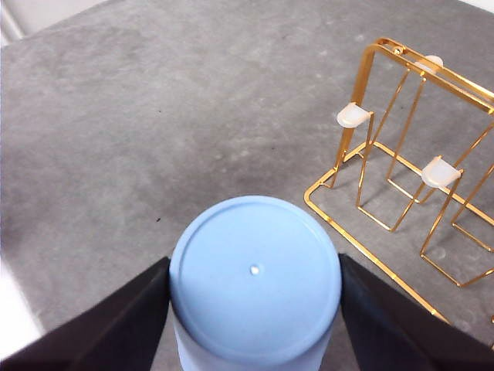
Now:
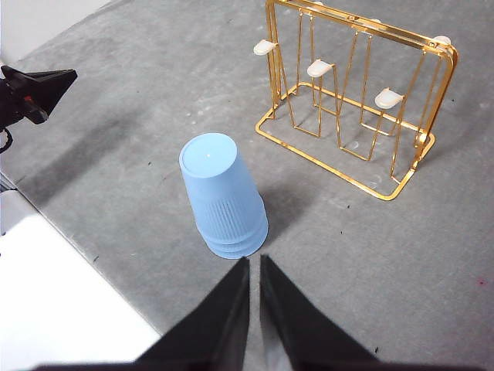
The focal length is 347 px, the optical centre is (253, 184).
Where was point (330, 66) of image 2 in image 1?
[458, 172]
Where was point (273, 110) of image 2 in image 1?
[331, 175]
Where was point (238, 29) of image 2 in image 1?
[295, 49]
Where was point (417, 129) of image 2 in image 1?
out of view
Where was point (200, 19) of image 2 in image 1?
[249, 27]
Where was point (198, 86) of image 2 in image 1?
[236, 118]
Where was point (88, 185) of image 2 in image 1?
[74, 236]
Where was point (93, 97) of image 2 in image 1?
[103, 108]
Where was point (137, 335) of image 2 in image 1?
out of view
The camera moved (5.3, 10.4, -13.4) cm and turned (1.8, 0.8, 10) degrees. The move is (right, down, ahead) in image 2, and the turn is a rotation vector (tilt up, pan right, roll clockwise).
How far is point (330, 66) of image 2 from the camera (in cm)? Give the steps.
In image 1: (458, 172)
Lens distortion: small
Corrected for the turn = (458, 172) rotated by (-1.8, -0.8, -10) degrees = (447, 148)
Shift in x = 447 - 330 = 117 px
Pixels from centre = 447 - 253 = 194 px
Depth = (focal length × move right - pixels from centre × move ahead) / shift = (347 × 5.3 - 194 × (-13.4)) / 117 = (1839.1 - (-2599.6)) / 117 = 4438.7 / 117 = 37.9 cm
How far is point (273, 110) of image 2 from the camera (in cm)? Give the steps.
In image 1: (331, 175)
Lens distortion: small
Corrected for the turn = (331, 175) rotated by (-1.8, -0.8, -10) degrees = (324, 173)
Shift in y = 173 - 110 = 63 px
Pixels from centre = 173 - 184 = -11 px
Depth = (focal length × move down - pixels from centre × move ahead) / shift = (347 × 10.4 - (-11) × (-13.4)) / 63 = (3608.8 - 147.4) / 63 = 3461.4 / 63 = 54.9 cm
